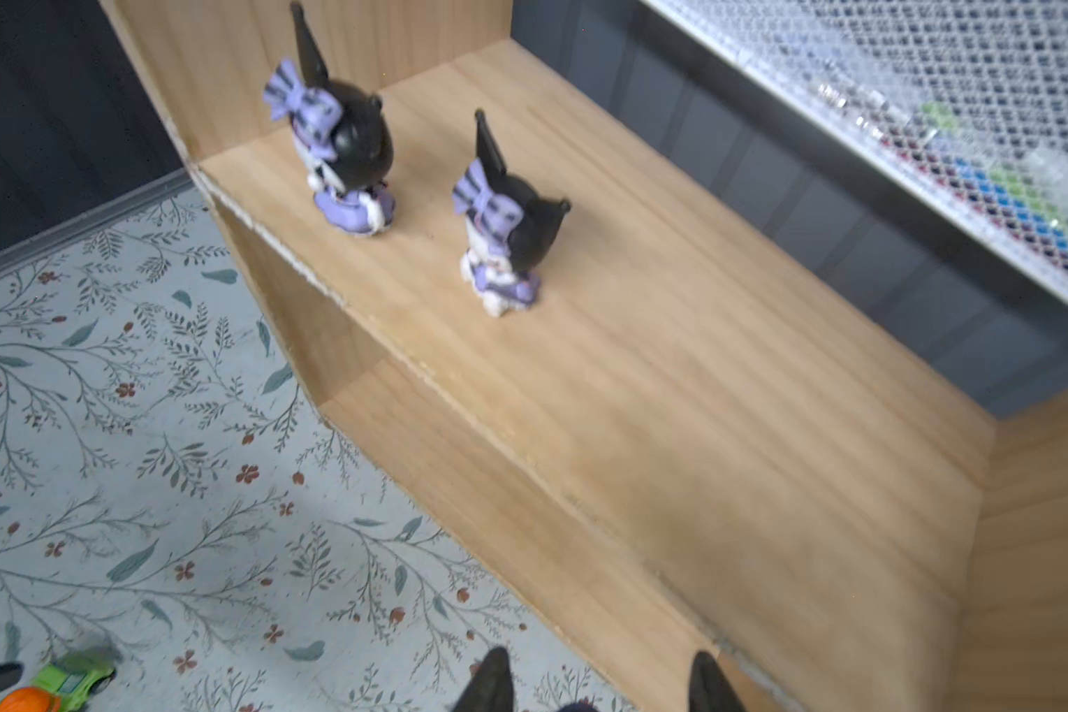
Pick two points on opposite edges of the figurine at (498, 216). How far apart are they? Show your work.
Physical size ≈ 4.0 cm
Edges: (454, 203), (557, 233)
Size in pixels = √((557 − 454)² + (233 − 203)²) = 107 px
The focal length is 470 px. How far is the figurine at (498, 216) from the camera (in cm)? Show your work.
Depth = focal length × physical size / size in pixels = 470 × 4.0 / 107 = 17.6 cm
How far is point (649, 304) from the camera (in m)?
0.235
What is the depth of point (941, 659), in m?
0.193
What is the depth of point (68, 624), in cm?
33.4
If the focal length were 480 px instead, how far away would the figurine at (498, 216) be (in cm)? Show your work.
Depth = focal length × physical size / size in pixels = 480 × 4.0 / 107 = 17.9 cm
